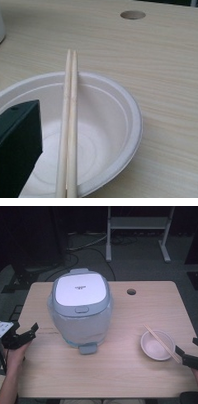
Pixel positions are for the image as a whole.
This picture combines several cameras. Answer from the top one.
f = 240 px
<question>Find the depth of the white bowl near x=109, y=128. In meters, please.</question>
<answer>Approx. 0.217 meters</answer>
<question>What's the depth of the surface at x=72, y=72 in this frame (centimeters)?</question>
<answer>Approx. 22.4 centimeters</answer>
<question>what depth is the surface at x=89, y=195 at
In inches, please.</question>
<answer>Approx. 7.0 inches</answer>
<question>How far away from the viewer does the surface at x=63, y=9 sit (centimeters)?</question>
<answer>Approx. 49.7 centimeters</answer>
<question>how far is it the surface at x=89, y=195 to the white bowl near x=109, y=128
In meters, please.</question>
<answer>Approx. 0.062 meters</answer>
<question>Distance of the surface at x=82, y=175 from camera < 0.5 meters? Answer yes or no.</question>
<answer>Yes</answer>
